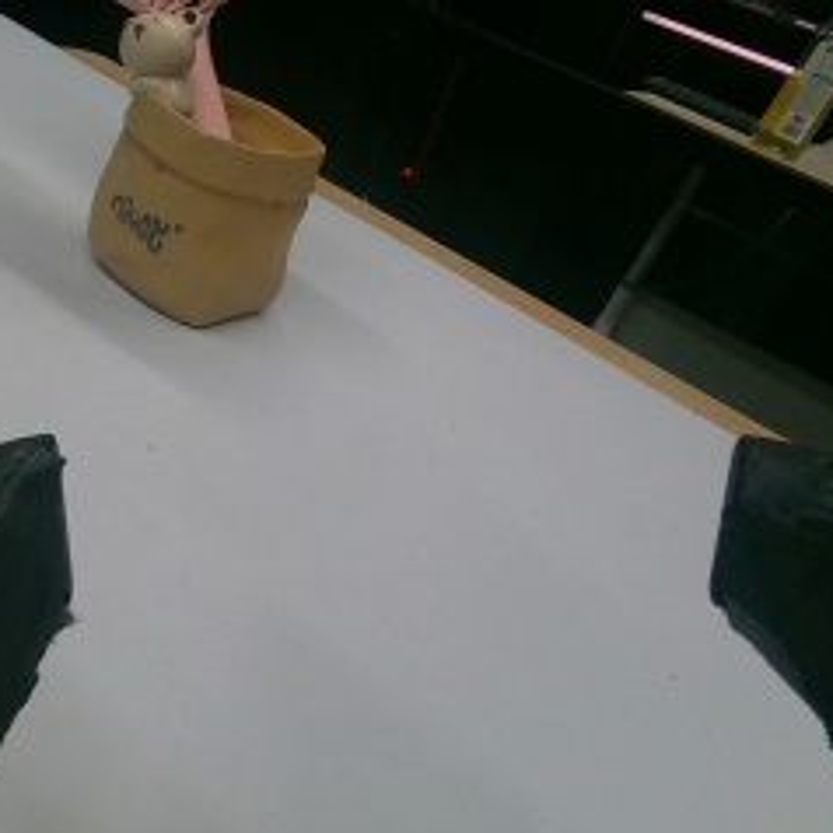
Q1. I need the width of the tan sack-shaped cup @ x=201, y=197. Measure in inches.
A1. Just about 3.1 inches.

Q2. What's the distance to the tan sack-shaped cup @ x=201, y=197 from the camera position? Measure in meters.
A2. The depth is 0.279 meters.

